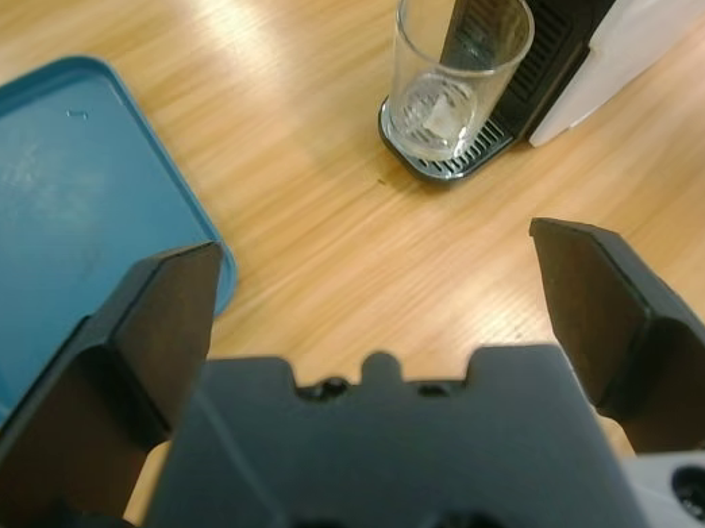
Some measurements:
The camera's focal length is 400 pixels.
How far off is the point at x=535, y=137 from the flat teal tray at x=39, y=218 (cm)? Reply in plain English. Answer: The straight-line distance between the flat teal tray at x=39, y=218 and the point at x=535, y=137 is 35.3 centimeters.
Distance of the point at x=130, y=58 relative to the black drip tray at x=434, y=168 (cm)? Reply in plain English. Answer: As the crow flies, the black drip tray at x=434, y=168 to the point at x=130, y=58 is 25.6 centimeters.
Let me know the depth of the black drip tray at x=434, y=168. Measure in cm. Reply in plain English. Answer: The black drip tray at x=434, y=168 has a depth from the camera of 27.6 centimeters.
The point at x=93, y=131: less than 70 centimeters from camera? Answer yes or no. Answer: yes
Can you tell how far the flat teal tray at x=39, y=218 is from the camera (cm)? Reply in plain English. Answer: Relative to the camera, the flat teal tray at x=39, y=218 sits at a depth of 28.2 centimeters.
